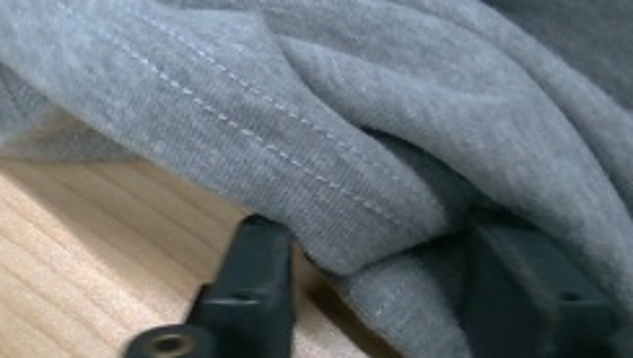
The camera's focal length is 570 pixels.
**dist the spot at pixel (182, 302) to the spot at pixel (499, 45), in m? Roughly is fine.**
Going straight from the spot at pixel (182, 302) to the spot at pixel (499, 45) covers 0.08 metres.

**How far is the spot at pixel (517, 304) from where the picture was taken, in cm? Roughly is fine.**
The spot at pixel (517, 304) lies at roughly 7 centimetres from the camera.

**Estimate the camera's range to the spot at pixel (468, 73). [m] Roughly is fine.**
The distance between the lens and the spot at pixel (468, 73) is 0.09 metres.

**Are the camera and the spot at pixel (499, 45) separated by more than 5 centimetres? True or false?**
true

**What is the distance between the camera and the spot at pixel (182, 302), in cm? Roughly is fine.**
The spot at pixel (182, 302) has a depth from the camera of 11 centimetres.

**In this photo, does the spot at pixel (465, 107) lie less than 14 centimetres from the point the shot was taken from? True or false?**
true

